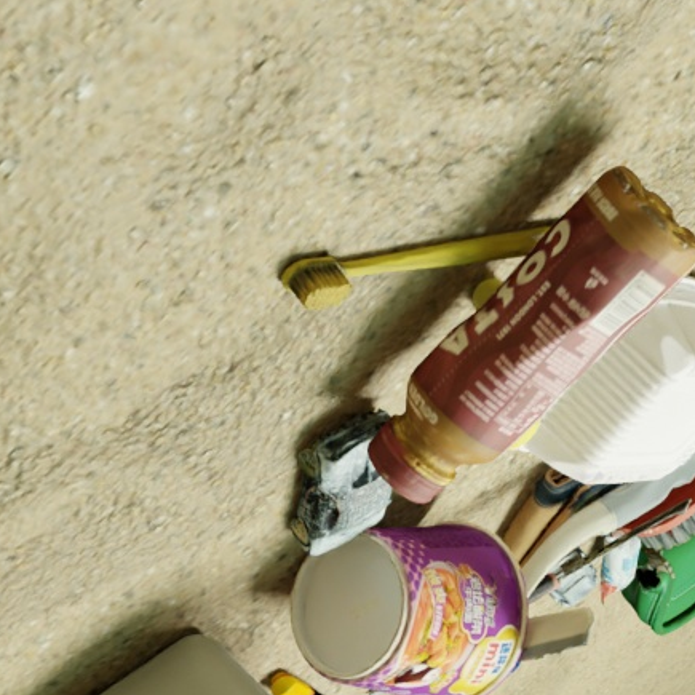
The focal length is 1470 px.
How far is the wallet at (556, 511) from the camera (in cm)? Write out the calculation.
Edge pixels: (518, 564), (611, 485)
Physical size parallel to the image plane ≈ 8.2 cm
Size in pixels = √((611 − 518)² + (564 − 485)²) = 122 px
Depth = focal length × physical size ÷ size in pixels = 1470 × 8.2 ÷ 122 = 98.8 cm
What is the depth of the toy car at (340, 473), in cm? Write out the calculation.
Edge pixels: (343, 420), (342, 544)
Physical size parallel to the image plane ≈ 6.3 cm
Size in pixels = √((343 − 342)² + (544 − 420)²) = 124 px
Depth = focal length × physical size ÷ size in pixels = 1470 × 6.3 ÷ 124 = 74.7 cm
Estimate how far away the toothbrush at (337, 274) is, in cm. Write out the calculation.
Edge pixels: (280, 279), (535, 244)
Physical size parallel to the image plane ≈ 11.2 cm
Size in pixels = √((535 − 280)² + (279 − 244)²) = 257 px
Depth = focal length × physical size ÷ size in pixels = 1470 × 11.2 ÷ 257 = 64.1 cm
